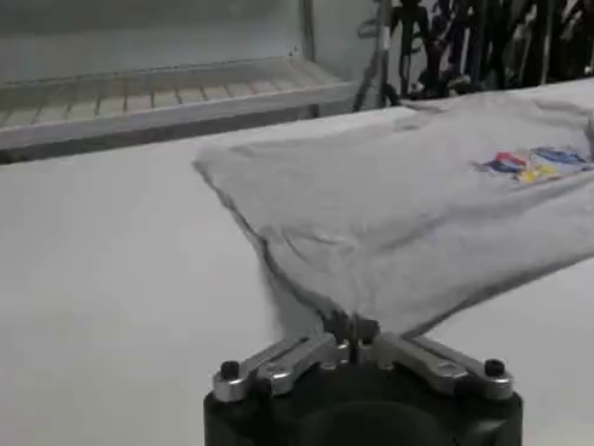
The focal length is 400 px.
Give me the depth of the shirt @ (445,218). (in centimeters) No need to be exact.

35

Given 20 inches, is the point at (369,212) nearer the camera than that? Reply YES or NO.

YES

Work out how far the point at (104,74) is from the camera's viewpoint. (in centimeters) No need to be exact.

115

